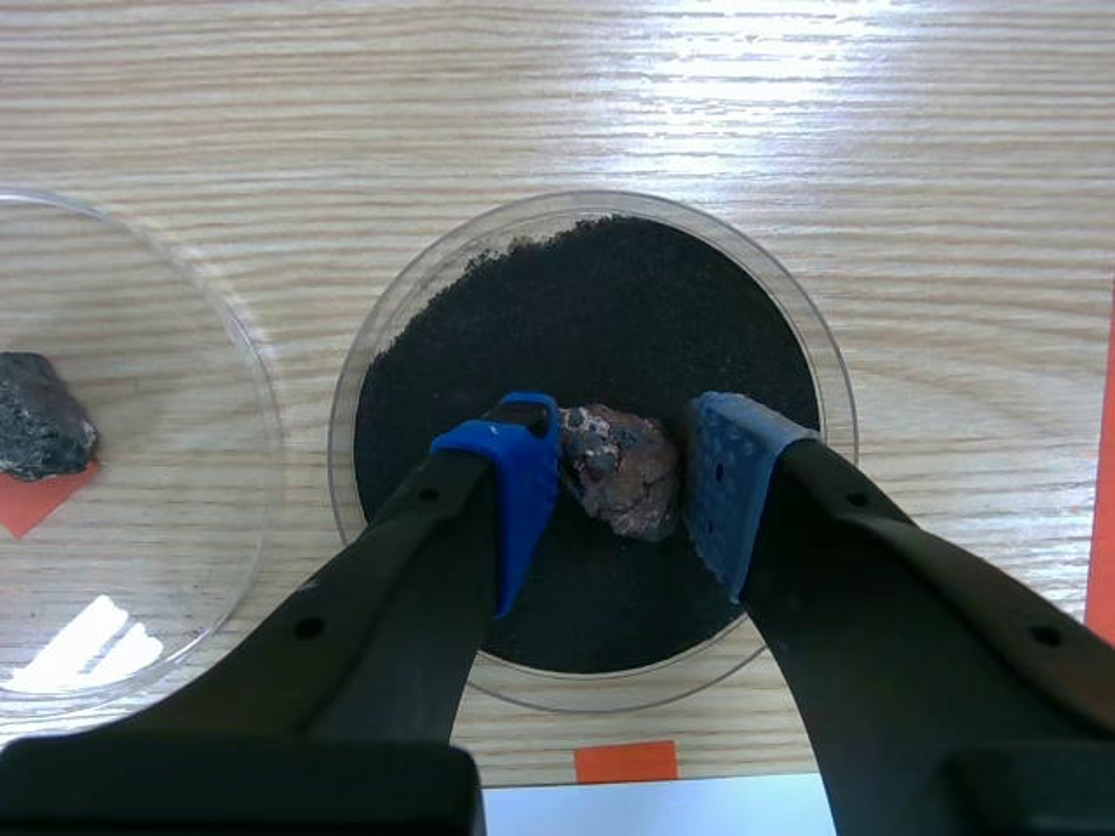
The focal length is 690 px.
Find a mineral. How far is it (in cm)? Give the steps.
Pixel: (622, 472)
Opposite edges: (620, 411), (620, 535)
Size in pixels = 535 - 411 = 124 px
Real size: about 2.4 cm
Distance = focal length * real size / size in pixels = 690 * 2.4 / 124 = 13.4 cm
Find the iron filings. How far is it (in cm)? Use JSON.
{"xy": [577, 321], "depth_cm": 12.5}
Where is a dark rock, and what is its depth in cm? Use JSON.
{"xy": [40, 420], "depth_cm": 10.8}
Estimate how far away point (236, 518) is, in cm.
12.9
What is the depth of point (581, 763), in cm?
13.7
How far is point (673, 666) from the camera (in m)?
0.135
